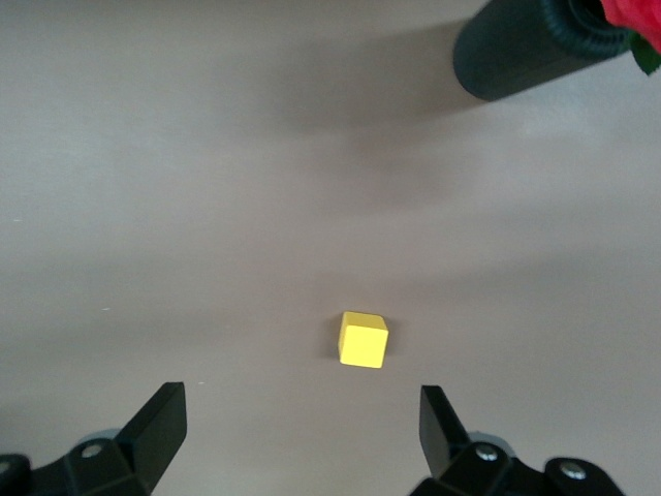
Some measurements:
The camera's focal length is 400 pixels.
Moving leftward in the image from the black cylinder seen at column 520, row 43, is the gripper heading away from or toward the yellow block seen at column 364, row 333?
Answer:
toward
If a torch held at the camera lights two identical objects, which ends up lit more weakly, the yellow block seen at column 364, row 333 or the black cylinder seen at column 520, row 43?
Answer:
the yellow block
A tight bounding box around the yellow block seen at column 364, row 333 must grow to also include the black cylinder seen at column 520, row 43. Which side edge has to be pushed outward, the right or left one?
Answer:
right
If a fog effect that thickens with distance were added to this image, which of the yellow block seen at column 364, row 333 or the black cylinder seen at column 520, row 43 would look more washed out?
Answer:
the yellow block
